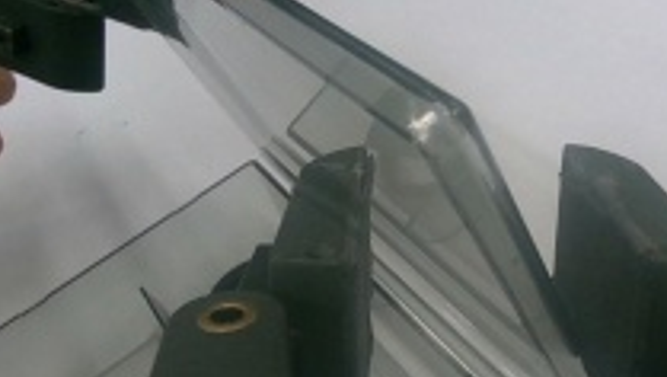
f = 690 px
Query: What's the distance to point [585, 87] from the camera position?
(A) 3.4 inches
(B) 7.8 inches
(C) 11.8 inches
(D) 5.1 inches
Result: (C) 11.8 inches
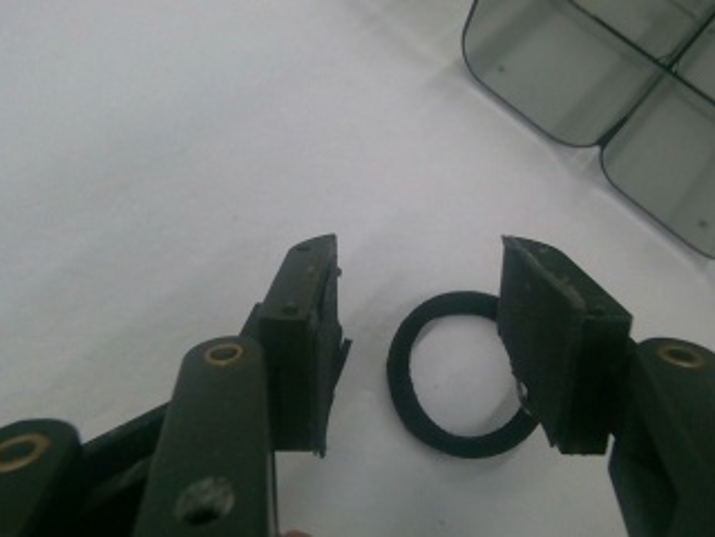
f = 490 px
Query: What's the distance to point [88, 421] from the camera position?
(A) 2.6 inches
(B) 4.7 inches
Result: (B) 4.7 inches
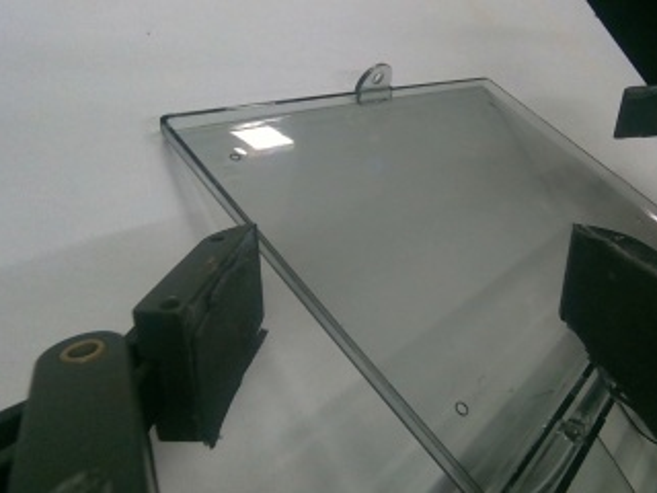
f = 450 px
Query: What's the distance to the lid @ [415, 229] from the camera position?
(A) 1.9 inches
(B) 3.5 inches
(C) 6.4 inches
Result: (C) 6.4 inches
